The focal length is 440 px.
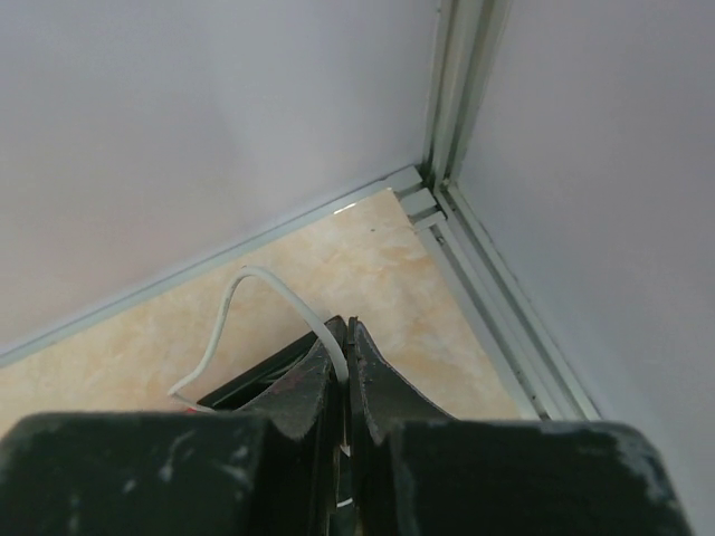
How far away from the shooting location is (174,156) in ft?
0.980

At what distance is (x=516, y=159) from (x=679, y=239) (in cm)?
14.0

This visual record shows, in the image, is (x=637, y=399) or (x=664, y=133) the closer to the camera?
(x=664, y=133)

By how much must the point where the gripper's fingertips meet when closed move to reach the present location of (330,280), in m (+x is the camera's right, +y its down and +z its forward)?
(-0.022, -0.012, 0.263)

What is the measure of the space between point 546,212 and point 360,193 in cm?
18.2

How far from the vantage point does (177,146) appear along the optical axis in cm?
29.1

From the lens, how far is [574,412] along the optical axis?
1.267ft

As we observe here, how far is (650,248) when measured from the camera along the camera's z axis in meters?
0.248

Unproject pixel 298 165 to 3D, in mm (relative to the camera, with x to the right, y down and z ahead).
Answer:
(-50, -90, 373)

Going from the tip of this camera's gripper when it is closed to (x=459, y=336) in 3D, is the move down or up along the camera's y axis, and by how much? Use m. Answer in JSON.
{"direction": "down", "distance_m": 0.037}

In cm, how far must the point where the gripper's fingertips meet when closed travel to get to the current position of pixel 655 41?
18.6

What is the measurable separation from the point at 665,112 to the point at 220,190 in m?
0.296

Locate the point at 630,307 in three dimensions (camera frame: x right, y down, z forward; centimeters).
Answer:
(18.2, 2.4, 28.8)

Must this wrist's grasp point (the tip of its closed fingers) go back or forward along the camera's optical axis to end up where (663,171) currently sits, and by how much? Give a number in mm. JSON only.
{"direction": "forward", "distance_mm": 68}

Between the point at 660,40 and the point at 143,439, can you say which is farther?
the point at 660,40

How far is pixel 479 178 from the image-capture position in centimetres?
41.1

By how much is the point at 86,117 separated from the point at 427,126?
0.275 meters

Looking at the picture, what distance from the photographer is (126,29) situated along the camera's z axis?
210mm

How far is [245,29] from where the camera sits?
238 millimetres

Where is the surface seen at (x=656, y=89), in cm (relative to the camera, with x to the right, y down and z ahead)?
(13.8, -8.4, 20.0)

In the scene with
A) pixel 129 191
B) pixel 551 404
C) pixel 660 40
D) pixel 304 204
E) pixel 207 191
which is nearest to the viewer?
pixel 660 40

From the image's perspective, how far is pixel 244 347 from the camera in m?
0.398

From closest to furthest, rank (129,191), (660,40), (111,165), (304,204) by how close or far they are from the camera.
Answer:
(660,40), (111,165), (129,191), (304,204)

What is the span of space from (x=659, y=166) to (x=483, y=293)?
0.215 m

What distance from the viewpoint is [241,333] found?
15.84 inches

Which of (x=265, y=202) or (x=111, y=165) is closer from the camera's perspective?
(x=111, y=165)

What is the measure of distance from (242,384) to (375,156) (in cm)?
24.0
